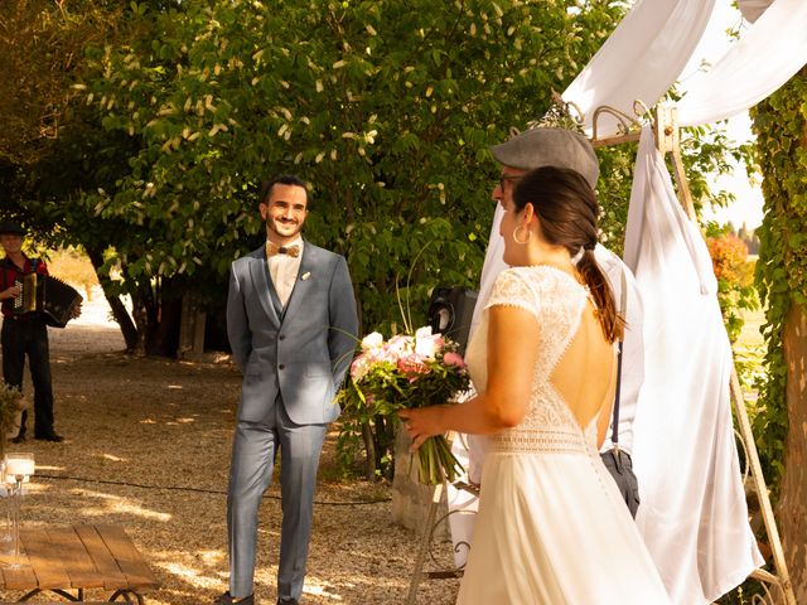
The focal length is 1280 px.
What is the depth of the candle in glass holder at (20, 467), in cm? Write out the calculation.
Endpoints: (4, 467), (35, 467)
Real span ≈ 12.3 cm
Span in pixels = 35 − 4 = 31 px
Distance = focal length × real span / span in pixels = 1280 × 12.3 / 31 = 507.9 cm
